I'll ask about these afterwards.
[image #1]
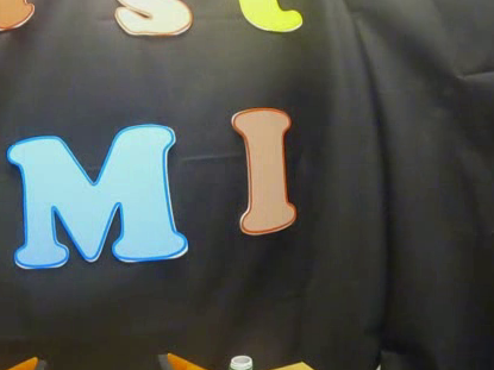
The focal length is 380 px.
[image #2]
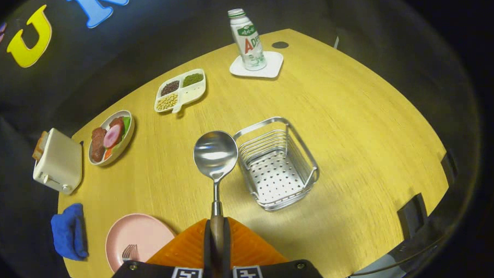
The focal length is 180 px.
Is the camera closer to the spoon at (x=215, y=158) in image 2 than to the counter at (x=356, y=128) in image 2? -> Yep.
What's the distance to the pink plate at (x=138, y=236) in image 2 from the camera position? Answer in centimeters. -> It's 22.1 cm away.
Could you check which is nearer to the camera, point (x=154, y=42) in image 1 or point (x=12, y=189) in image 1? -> That's point (x=12, y=189) in image 1.
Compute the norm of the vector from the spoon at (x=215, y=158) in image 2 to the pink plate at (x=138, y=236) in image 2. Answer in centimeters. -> About 24.9 cm apart.
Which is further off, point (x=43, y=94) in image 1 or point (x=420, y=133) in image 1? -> I'd go with point (x=420, y=133) in image 1.
